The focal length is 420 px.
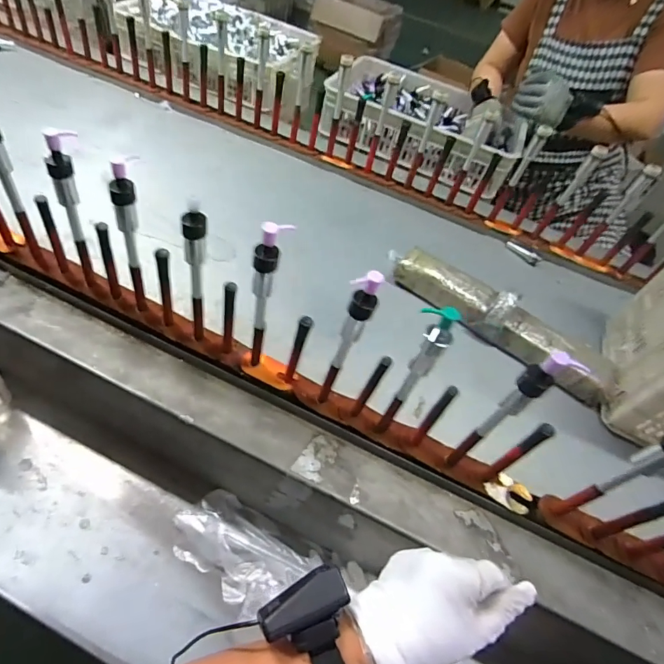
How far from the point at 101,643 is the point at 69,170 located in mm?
615

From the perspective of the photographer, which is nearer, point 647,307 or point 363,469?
point 363,469

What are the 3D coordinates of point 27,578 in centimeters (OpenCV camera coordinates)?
(-43.8, 35.4, 55.4)

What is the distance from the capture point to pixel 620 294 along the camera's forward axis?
98.4cm

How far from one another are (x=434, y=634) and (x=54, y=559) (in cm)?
55.8

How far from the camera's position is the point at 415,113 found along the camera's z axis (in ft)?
4.22

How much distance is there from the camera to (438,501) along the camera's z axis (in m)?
0.59

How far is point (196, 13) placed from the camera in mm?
1184

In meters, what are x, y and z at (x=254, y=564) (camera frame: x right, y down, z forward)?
(-0.123, 0.362, 0.631)

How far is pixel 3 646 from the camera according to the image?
98.1 cm

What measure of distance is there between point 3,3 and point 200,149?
0.69 metres

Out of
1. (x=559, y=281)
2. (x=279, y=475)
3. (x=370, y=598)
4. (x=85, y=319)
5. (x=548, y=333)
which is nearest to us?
(x=370, y=598)

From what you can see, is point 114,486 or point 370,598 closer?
point 370,598

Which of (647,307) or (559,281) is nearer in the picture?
(647,307)

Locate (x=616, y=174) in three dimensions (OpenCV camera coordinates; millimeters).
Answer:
(798, -442, 1305)

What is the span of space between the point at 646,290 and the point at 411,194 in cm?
51.7

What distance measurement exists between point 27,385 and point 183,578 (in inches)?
16.20

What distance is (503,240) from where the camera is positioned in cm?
104.2

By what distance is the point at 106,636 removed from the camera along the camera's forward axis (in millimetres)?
529

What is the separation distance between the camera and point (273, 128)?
3.492 feet

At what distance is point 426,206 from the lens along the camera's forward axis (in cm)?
105.9

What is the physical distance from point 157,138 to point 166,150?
0.04 meters

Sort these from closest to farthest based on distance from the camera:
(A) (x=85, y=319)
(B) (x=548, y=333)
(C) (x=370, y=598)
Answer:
(C) (x=370, y=598) → (A) (x=85, y=319) → (B) (x=548, y=333)
